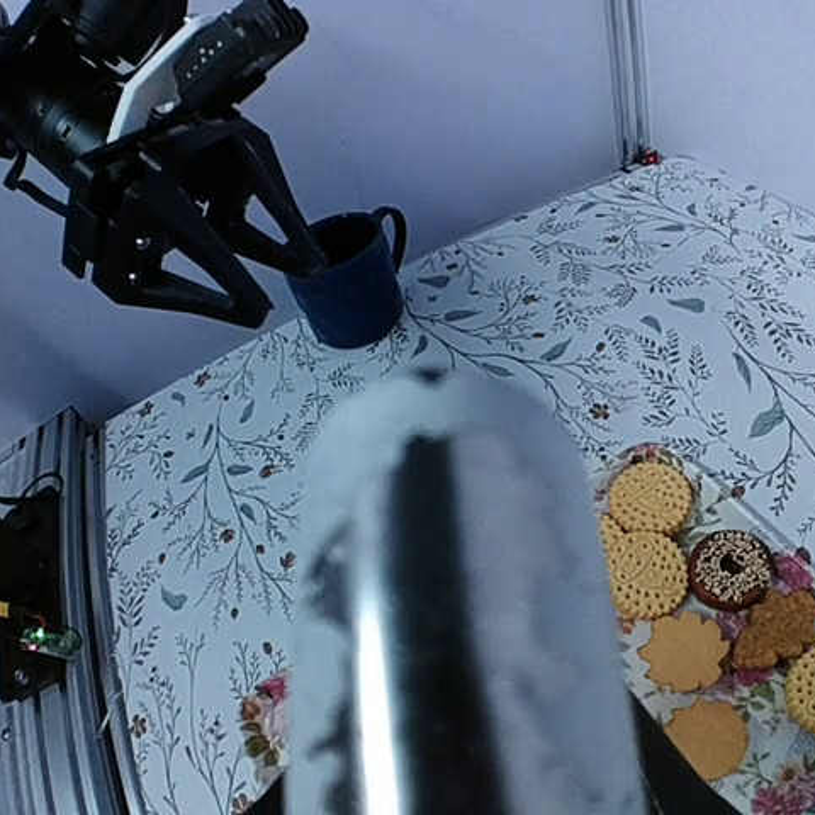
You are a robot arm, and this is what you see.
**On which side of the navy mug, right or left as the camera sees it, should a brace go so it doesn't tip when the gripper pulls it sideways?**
right

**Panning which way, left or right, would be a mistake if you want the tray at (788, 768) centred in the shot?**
left

